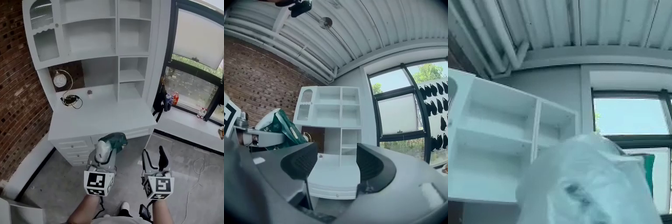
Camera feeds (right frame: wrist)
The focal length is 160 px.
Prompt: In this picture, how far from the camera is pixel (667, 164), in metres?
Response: 1.429 metres or so.

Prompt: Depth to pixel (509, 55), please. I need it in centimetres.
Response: About 150.9 centimetres.

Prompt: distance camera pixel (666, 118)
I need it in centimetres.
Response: Approximately 162.8 centimetres.

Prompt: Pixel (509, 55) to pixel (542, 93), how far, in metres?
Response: Just about 0.469 metres.

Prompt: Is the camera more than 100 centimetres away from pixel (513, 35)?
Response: yes

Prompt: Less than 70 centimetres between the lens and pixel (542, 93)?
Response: no

